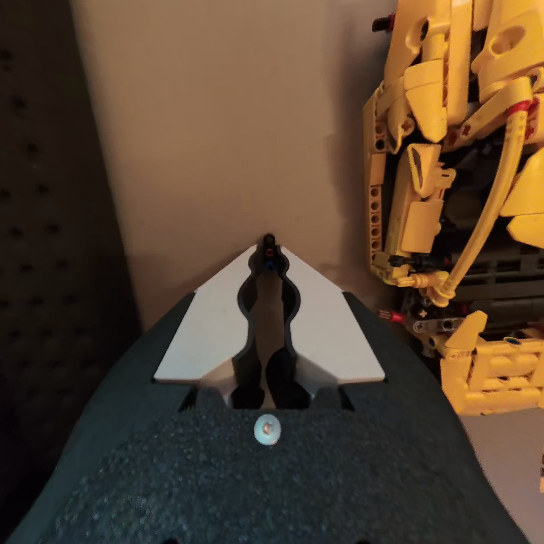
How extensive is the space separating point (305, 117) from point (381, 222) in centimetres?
7.9

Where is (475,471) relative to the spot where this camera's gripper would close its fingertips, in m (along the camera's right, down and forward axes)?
(0.042, 0.056, -0.106)

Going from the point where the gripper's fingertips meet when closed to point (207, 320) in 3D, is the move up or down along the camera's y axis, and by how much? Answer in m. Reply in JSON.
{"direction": "down", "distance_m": 0.032}

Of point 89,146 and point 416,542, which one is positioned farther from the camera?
point 89,146

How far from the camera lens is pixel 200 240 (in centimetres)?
15.4

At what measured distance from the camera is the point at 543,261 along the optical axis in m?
0.110

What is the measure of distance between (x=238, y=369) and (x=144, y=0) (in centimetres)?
20.2

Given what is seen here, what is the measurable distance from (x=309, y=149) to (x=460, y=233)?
95 millimetres

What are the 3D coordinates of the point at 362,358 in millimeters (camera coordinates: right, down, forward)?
(27, 26, 69)

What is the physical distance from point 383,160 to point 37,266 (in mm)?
215

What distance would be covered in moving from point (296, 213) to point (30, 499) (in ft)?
0.951

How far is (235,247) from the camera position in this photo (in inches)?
6.10

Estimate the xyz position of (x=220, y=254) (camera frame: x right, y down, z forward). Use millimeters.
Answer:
(-35, -12, 156)

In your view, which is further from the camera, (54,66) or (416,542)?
(54,66)

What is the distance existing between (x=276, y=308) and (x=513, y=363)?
13.3 cm

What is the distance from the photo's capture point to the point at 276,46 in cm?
13.2

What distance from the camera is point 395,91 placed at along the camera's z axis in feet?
0.335

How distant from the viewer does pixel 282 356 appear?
16.7 centimetres

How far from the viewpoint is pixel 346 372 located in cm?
6.5

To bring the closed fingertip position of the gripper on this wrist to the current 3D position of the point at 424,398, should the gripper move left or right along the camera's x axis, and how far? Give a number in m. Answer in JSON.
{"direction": "right", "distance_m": 0.040}

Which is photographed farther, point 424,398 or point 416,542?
point 424,398

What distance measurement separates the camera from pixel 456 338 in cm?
11.7

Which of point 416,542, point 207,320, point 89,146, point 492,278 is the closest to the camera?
point 416,542

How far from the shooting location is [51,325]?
0.480 ft

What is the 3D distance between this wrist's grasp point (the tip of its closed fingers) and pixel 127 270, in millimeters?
98

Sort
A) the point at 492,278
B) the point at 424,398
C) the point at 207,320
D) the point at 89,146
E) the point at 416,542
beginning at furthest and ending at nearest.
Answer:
the point at 89,146
the point at 492,278
the point at 207,320
the point at 424,398
the point at 416,542

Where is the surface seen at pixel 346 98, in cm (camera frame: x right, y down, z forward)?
(4.4, -10.4, 13.6)
